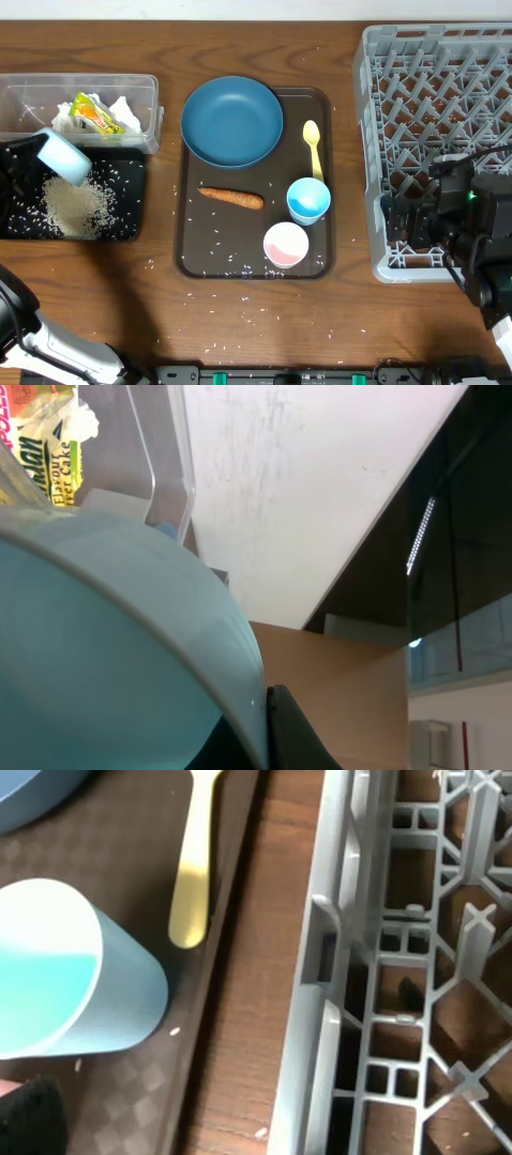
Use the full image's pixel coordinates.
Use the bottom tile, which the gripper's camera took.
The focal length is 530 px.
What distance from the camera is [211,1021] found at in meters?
0.287

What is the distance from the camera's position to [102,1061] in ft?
0.982

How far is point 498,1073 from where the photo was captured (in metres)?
0.234

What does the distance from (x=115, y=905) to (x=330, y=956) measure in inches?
6.91

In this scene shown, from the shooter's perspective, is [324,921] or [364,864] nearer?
[324,921]

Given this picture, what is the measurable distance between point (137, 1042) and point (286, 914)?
10.4 cm

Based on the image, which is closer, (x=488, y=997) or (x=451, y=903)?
(x=488, y=997)

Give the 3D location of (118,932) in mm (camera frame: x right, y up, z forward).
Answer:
(-62, 14, 248)

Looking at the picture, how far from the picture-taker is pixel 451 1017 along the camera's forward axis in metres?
0.244

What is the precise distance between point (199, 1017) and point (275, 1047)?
4.4cm

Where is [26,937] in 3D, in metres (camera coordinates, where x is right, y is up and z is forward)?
(-0.107, 0.012, 0.259)

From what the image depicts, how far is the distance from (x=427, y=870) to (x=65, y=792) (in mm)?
226

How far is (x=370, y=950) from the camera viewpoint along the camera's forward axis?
0.798 ft

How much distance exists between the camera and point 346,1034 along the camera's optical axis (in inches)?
9.81

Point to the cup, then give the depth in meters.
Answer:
(45,987), 0.275 meters

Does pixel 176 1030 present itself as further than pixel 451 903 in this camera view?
Yes

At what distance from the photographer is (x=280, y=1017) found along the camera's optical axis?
27.6 cm

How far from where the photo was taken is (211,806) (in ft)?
1.023
